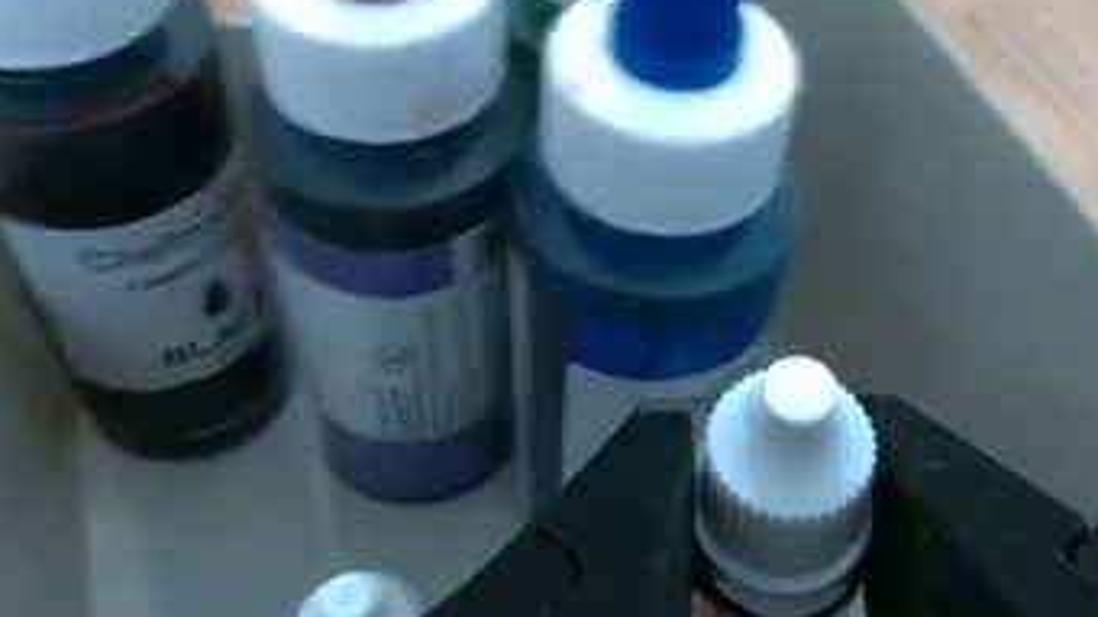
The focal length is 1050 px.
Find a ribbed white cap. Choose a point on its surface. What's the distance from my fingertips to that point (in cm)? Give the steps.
Where the fingertips would meet: at (772, 434), depth ≈ 10.9 cm
Ribbed white cap: at (382, 72), depth ≈ 11.0 cm
Forward = object depth - fingertip depth = 11.0 - 10.9 = 0.1 cm
Right of the fingertips ≈ -4.1 cm
Down from the fingertips ≈ -3.8 cm
Total distance = sqrt(forward^2 + right^2 + down^2) = sqrt(0.1^2 + (-4.1)^2 + (-3.8)^2) = 5.6 cm
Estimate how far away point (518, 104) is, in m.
0.128
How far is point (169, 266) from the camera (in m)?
0.144
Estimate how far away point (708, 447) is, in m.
0.091
